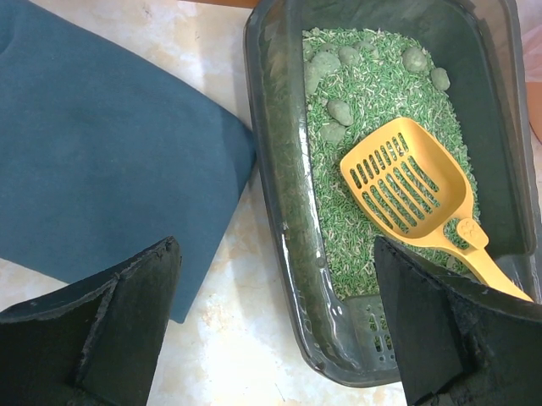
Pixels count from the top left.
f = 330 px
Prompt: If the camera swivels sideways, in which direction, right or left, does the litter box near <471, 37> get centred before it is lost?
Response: right

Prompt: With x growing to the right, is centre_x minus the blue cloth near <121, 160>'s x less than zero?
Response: no

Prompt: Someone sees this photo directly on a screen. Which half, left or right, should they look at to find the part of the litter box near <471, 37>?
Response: right

